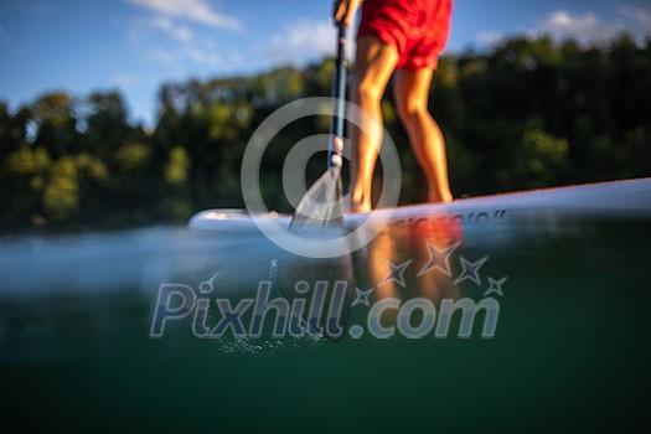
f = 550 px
Depth check: which is nearer the camera, the paddle seen at (x=323, y=221) or the paddle shaft seen at (x=337, y=99)? Answer in a sentence.
=> Measured from the camera, the closer of the paddle seen at (x=323, y=221) and the paddle shaft seen at (x=337, y=99) is the paddle.
what depth is the paddle blade seen at (x=321, y=203) at
Roughly is fine. Answer in a sentence.
=> The camera depth at the paddle blade seen at (x=321, y=203) is 5 ft.
